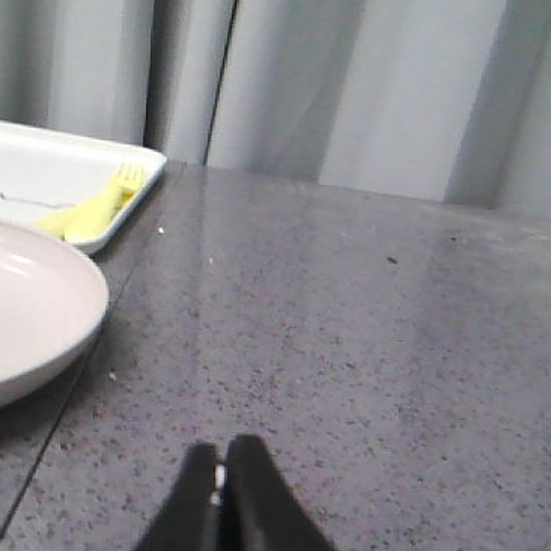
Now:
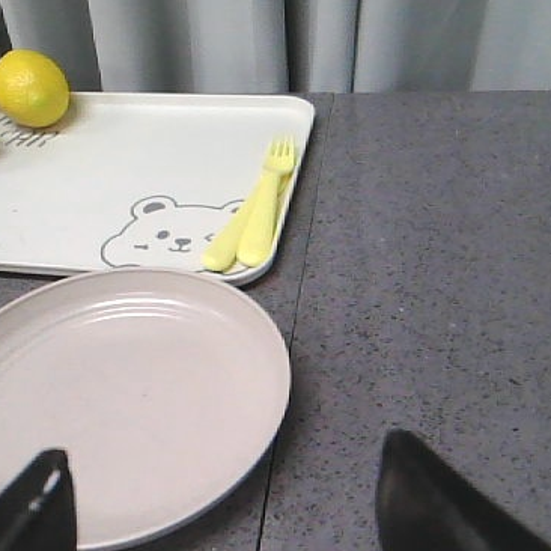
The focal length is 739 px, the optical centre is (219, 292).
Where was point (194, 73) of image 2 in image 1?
[49, 120]
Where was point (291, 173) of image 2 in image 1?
[134, 193]
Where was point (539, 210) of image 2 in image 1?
[376, 258]
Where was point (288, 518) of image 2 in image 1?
[78, 449]
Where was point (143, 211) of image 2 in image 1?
out of view
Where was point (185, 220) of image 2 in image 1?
[11, 208]
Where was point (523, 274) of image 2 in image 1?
[361, 295]
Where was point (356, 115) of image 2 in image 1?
[206, 177]
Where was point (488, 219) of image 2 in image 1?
[328, 256]
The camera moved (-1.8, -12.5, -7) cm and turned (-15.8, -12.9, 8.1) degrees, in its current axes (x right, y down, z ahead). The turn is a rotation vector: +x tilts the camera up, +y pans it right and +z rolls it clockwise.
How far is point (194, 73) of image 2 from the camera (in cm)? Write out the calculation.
In image 1: (49, 120)
Lens distortion: small
Without the rotation = (49, 120) rotated by (15.8, 12.9, -8.1) degrees = (171, -89)
Parallax in y = -89 - 73 = -162 px
Pixels from centre = -89 - 292 = -381 px
Depth = (focal length * move down - pixels from centre * move ahead) / parallax = (739 * (-12.5) - (-381) * (-7)) / (-162) = (-9237.5 - 2667) / (-162) = -11904.5 / (-162) = 73.5 cm
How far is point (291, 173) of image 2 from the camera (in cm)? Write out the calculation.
In image 1: (134, 193)
Lens distortion: small
Without the rotation = (134, 193) rotated by (15.8, 12.9, -8.1) degrees = (272, -26)
Parallax in y = -26 - 173 = -199 px
Pixels from centre = -26 - 292 = -318 px
Depth = (focal length * move down - pixels from centre * move ahead) / parallax = (739 * (-12.5) - (-318) * (-7)) / (-199) = (-9237.5 - 2226) / (-199) = -11463.5 / (-199) = 57.6 cm
